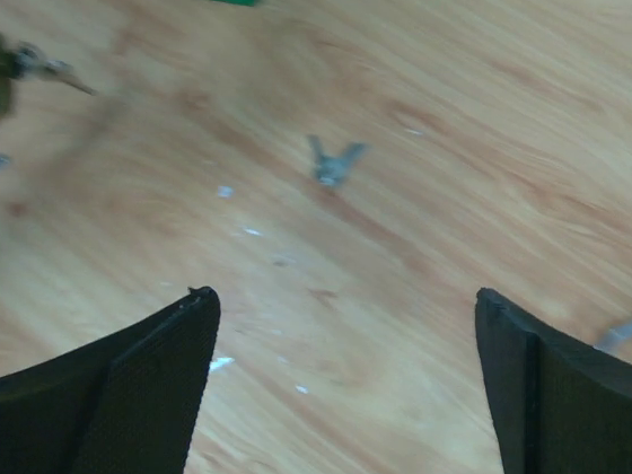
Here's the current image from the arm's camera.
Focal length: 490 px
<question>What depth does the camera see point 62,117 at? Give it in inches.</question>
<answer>17.0 inches</answer>
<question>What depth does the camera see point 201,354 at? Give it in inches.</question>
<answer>5.4 inches</answer>
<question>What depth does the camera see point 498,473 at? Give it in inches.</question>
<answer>13.0 inches</answer>
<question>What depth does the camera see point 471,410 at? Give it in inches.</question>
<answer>13.4 inches</answer>
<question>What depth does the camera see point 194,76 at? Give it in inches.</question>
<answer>16.7 inches</answer>
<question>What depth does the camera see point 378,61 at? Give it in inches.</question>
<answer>15.9 inches</answer>
